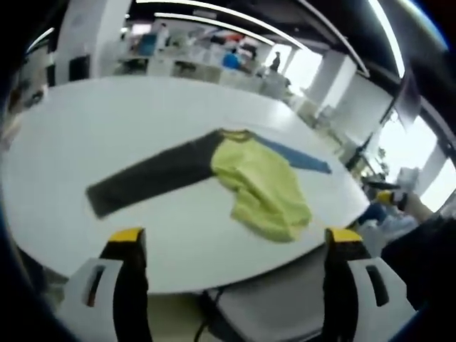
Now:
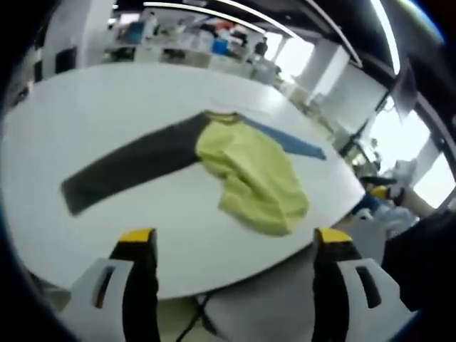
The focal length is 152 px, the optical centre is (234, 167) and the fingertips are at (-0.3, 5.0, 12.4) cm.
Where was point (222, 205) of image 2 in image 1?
[234, 215]
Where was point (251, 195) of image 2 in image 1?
[259, 207]
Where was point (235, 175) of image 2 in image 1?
[245, 189]
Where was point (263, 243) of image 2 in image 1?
[270, 248]
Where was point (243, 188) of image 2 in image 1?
[252, 200]
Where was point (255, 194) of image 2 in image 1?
[263, 205]
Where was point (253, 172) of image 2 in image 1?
[261, 186]
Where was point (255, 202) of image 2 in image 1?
[263, 213]
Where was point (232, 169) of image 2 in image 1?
[243, 183]
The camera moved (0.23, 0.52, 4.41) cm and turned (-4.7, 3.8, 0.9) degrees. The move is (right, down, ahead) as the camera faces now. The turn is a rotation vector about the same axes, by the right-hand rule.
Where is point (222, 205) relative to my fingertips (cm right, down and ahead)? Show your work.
Match in image 1: (234, 215)
Lens distortion: small
Corrected for the turn = (234, 215) rotated by (4.7, -3.8, -0.9) degrees = (225, 202)
Parallax in x = 225 − 222 = 3 px, too small to triangulate
Estimated depth ≈ 28.0 cm
Right of the camera ≈ -2.2 cm
Down from the camera ≈ 7.3 cm
From the fingertips = (right, down, depth) − fingertips = (-2.2, 7.3, 28.0) − (-0.3, 5.0, 12.4) = (-1.9, 2.3, 15.6) cm
Is that point where the fingertips would close? no
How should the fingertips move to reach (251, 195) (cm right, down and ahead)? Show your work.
Match in image 1: (259, 207)
Lens distortion: small
Corrected for the turn = (259, 207) rotated by (4.7, -3.8, -0.9) degrees = (249, 193)
Parallax in x = 249 − 251 = -2 px, too small to triangulate
Estimated depth ≈ 30.9 cm
Right of the camera ≈ 3.5 cm
Down from the camera ≈ 5.9 cm
From the fingertips = (right, down, depth) − fingertips = (3.5, 5.9, 30.9) − (-0.3, 5.0, 12.4) = (3.8, 0.9, 18.5) cm
Is that point where the fingertips would close? no
